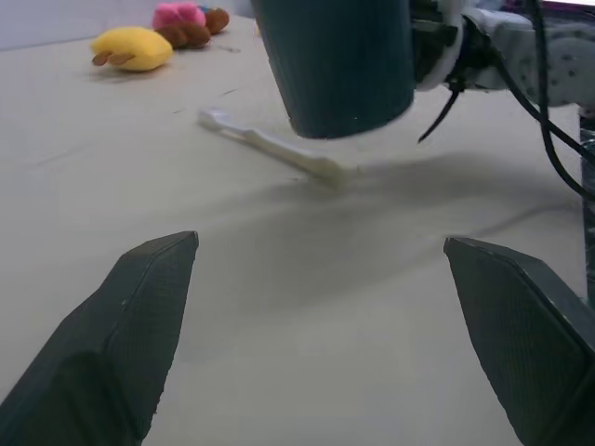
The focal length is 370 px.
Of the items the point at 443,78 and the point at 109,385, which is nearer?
the point at 109,385

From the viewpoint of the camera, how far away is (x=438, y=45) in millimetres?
230

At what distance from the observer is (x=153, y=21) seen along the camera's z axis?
1.790ft

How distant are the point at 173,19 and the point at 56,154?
32.9cm

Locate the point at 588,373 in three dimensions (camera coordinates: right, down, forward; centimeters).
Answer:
(4.5, 2.3, 5.6)

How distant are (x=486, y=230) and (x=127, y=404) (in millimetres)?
245

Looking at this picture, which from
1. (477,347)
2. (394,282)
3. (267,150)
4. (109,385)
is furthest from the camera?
(267,150)

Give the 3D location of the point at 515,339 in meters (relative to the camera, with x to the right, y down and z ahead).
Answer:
(0.043, 0.022, 0.071)

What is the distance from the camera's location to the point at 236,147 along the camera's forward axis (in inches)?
12.94

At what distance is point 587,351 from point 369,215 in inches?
7.88

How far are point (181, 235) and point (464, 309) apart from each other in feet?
0.24

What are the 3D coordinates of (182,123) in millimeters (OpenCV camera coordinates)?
(-115, -102, 365)

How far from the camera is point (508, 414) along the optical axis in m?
0.07

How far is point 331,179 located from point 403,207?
0.197 feet

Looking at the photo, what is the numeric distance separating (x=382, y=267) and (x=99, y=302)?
0.571ft

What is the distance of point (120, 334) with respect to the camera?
0.200ft

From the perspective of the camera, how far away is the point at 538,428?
65 mm

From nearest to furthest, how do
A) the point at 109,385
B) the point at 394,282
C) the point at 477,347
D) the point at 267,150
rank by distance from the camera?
the point at 109,385
the point at 477,347
the point at 394,282
the point at 267,150

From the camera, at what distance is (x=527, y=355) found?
67 mm

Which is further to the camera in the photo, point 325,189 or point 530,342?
point 325,189

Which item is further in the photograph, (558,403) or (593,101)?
(593,101)

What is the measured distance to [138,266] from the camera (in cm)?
7.0

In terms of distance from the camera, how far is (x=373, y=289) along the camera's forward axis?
0.20 m
